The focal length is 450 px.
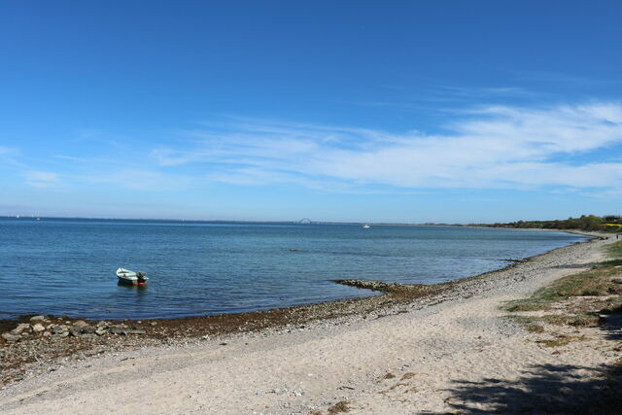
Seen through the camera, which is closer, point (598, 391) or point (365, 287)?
point (598, 391)

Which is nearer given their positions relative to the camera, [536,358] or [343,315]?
[536,358]

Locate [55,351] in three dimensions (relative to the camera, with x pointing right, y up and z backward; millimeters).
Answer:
(-10650, -6005, -18953)

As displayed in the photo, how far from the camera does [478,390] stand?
10992mm

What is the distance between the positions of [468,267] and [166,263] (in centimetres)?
3877

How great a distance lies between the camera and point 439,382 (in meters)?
11.8

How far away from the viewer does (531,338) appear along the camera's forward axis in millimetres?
15172

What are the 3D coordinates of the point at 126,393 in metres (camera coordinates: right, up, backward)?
(-5.20, -5.24, -12.81)

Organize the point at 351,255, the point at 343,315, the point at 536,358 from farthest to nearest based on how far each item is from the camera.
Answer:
the point at 351,255 > the point at 343,315 > the point at 536,358

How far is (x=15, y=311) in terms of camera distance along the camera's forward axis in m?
27.5

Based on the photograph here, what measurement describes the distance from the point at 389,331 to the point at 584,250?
57.9 m

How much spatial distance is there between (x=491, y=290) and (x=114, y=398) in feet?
79.5

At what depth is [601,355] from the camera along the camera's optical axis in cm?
1250

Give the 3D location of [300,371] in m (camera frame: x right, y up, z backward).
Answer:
(-0.31, -5.01, -13.84)

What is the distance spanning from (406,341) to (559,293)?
11110mm

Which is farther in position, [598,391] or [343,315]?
[343,315]

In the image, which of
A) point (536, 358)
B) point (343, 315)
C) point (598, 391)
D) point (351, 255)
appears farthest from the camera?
point (351, 255)

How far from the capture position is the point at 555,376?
11.3 m

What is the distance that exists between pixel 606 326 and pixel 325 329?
35.4ft

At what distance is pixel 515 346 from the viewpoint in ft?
47.3

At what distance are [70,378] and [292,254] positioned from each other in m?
61.8

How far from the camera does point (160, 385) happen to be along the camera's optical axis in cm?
1333

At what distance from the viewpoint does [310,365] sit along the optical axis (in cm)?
1433
